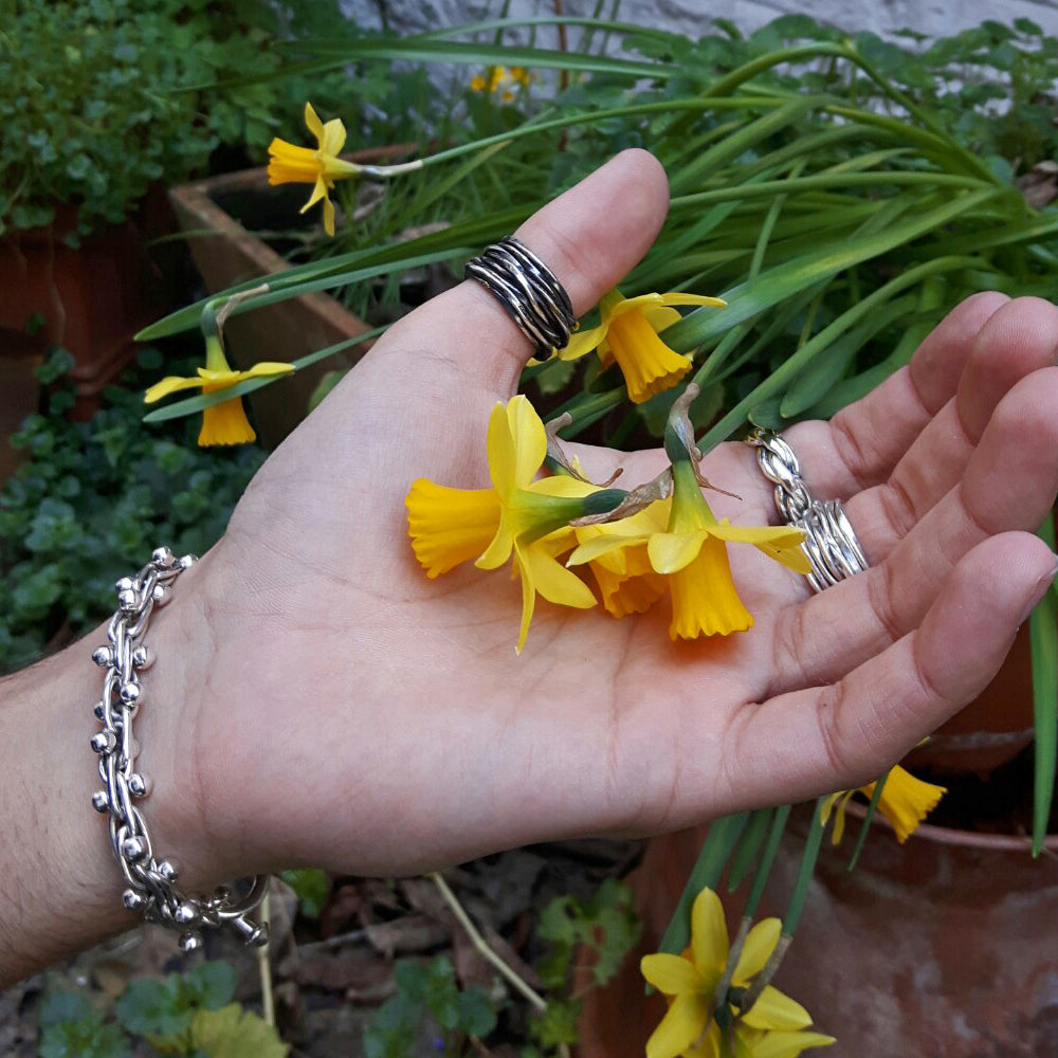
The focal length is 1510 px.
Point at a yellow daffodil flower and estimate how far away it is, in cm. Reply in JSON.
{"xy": [509, 515], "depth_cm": 25.8}
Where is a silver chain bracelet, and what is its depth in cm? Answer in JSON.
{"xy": [132, 785], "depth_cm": 28.1}
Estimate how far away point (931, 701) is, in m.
0.25
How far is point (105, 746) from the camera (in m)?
0.28
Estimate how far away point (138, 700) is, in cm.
28.9
